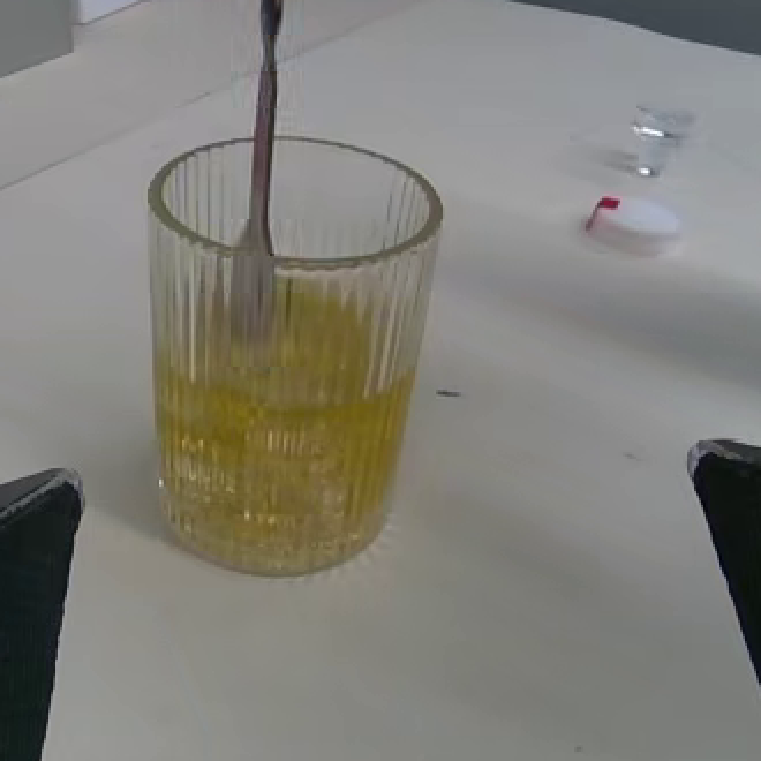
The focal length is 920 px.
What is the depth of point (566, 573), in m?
0.25
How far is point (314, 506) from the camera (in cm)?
22.7
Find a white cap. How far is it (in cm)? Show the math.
Location: (635, 224)
Opposite edges: (593, 211), (679, 239)
Apparent size = sqrt((679 - 593)**2 + (239 - 211)**2) = 90 px
Actual size ~ 3.8 cm
Distance from the camera = focal length * actual size / apparent size = 920 * 3.8 / 90 = 38.8 cm
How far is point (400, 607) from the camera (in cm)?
23.6
